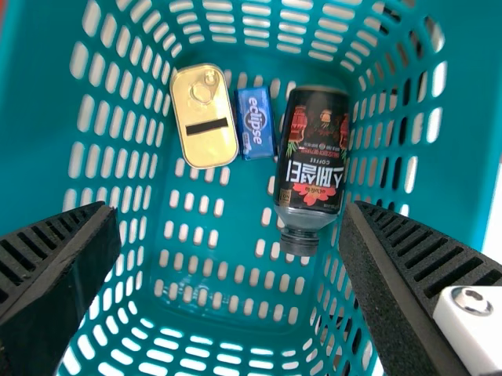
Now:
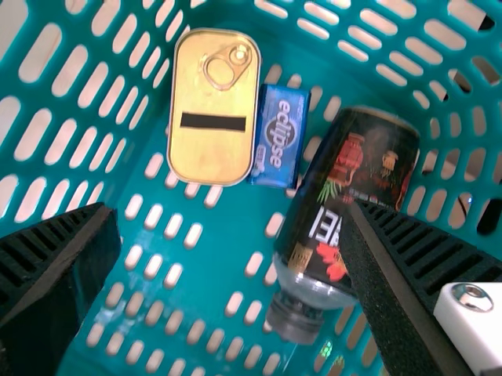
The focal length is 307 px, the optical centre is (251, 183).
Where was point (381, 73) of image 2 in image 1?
[313, 56]
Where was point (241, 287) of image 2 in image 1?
[261, 234]
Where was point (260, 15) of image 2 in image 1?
[219, 45]
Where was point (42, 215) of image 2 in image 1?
[121, 211]
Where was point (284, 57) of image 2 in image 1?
[247, 66]
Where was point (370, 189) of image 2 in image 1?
[317, 138]
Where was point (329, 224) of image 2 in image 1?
[296, 169]
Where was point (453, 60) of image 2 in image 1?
[350, 37]
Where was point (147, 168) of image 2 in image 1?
[175, 170]
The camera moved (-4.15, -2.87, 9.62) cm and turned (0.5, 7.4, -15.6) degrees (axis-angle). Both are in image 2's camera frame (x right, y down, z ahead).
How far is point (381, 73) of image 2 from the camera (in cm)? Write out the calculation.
Match in image 1: (313, 56)
Lens distortion: small
Without the rotation = (313, 56) rotated by (-0.5, -7.4, 15.6) degrees = (303, 78)
Parallax in x = 303 − 381 = -78 px
Pixels from centre = 303 − 251 = 52 px
Depth = (focal length × move right − pixels from centre × move ahead) / parallax = (307 × (-4.15) − 52 × 9.62) / (-78) = (-1274.05 − 500.24) / (-78) = -1774.29 / (-78) = 22.7 cm
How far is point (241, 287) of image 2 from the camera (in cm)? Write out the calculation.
Match in image 1: (261, 234)
Lens distortion: small
Without the rotation = (261, 234) rotated by (-0.5, -7.4, 15.6) degrees = (207, 233)
Parallax in y = 233 − 287 = -54 px
Pixels from centre = 233 − 183 = 50 px
Depth = (focal length × move down − pixels from centre × move ahead) / parallax = (307 × (-2.87) − 50 × 9.62) / (-54) = (-881.09 − 481) / (-54) = -1362.09 / (-54) = 25.2 cm
